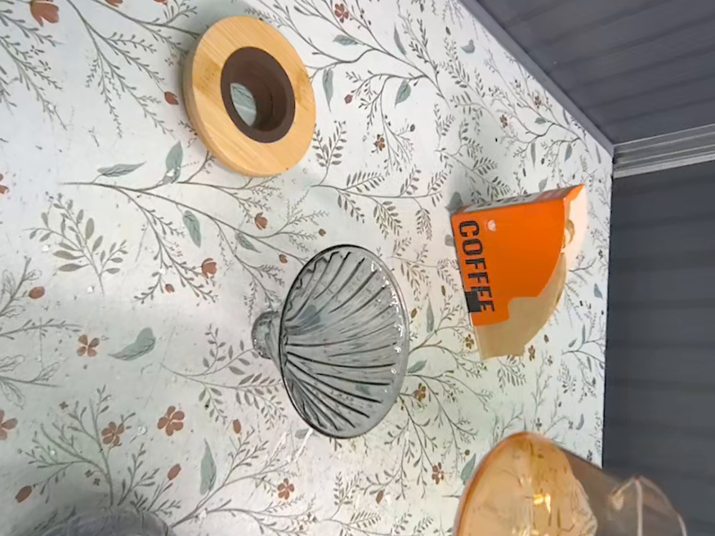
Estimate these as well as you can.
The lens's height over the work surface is 0.327 metres.
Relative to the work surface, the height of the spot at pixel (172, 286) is 0.000 metres.
